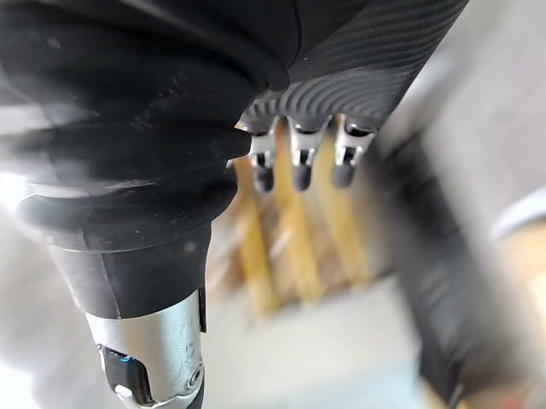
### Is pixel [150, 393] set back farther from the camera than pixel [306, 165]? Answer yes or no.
No.

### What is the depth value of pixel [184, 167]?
It's about 2.0 in away.

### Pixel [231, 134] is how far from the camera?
Looks like 2.2 in.

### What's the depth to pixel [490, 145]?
Roughly 39.9 in from the viewpoint.

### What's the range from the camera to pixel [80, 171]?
I'd estimate 1.7 in.

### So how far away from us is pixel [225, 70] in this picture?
Close to 1.8 in.

